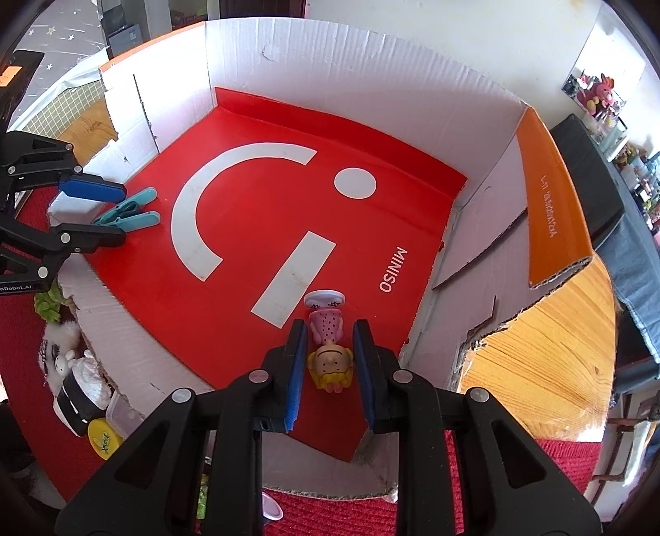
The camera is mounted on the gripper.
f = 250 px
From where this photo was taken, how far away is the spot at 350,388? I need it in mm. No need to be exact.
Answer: 121
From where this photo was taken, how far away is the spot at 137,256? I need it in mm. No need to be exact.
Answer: 142
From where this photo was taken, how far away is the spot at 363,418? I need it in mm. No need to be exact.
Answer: 114
